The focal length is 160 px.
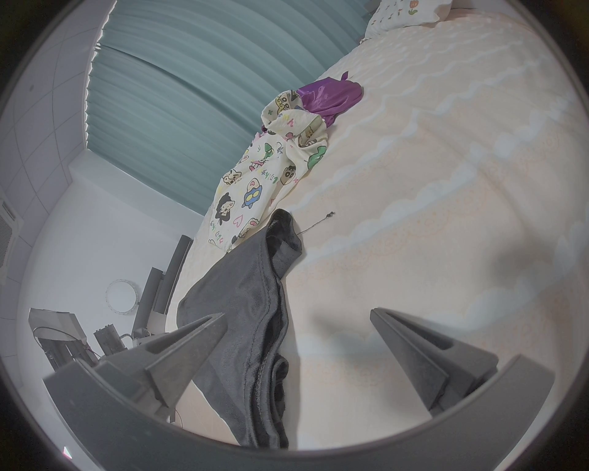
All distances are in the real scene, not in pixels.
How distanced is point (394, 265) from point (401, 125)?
0.469 feet

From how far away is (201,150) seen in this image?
1503 mm

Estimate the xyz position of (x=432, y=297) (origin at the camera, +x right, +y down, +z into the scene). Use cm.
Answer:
(7.1, 3.2, 6.3)

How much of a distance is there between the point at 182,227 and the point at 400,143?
9.064 ft

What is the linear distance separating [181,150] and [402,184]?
2.19m

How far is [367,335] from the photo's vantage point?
0.08 meters

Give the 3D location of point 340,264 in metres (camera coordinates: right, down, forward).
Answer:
(0.035, 0.022, 0.118)

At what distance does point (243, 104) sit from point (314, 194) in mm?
1571

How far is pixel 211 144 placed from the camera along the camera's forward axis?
1455 mm

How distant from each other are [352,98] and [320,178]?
0.578 ft

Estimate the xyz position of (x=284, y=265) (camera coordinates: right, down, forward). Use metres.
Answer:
(-0.010, 0.029, 0.154)

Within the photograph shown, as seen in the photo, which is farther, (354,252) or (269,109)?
(269,109)

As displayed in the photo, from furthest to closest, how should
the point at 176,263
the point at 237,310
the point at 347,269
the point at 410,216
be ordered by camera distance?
the point at 176,263 > the point at 237,310 > the point at 347,269 > the point at 410,216

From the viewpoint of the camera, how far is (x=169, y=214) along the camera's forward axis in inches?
81.50

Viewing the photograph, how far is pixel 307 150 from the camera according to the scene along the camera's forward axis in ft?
0.72

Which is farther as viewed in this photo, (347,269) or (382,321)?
(347,269)

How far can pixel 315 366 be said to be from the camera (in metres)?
0.09

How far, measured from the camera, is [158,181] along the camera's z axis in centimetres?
182.2

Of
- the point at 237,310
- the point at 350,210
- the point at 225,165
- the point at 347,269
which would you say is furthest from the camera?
the point at 225,165

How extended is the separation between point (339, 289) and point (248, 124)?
1.70 meters

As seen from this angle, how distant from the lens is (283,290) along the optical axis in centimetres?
14.7

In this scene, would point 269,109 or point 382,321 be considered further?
point 269,109

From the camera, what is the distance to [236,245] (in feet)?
0.87
